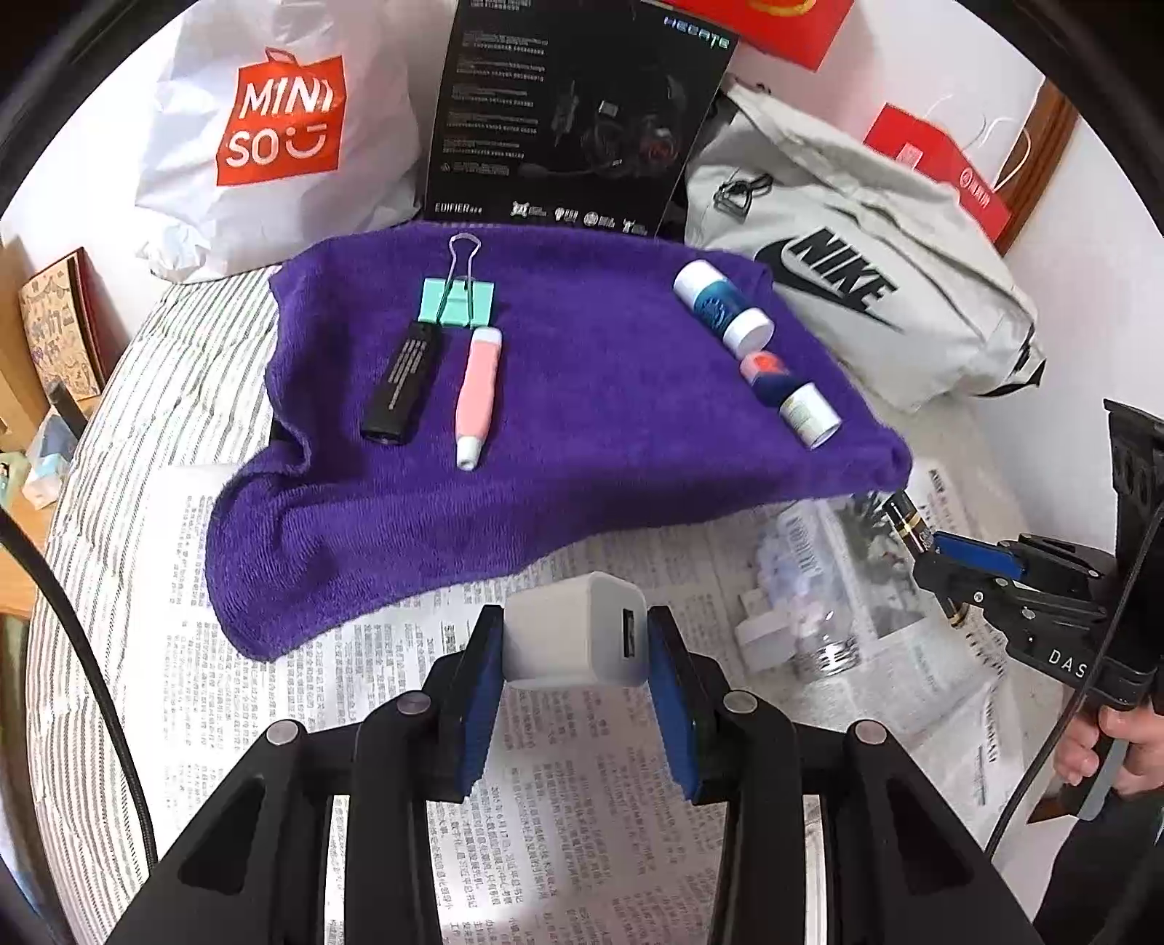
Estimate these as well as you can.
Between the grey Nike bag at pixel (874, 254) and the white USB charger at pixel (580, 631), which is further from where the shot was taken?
grey Nike bag
